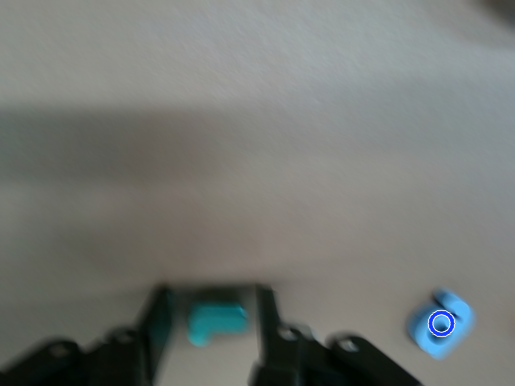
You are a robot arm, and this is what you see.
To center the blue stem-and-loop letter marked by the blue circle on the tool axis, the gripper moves 0.116 metres right and 0.014 metres down.
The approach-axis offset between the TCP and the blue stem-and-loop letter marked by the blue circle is 0.010 metres.
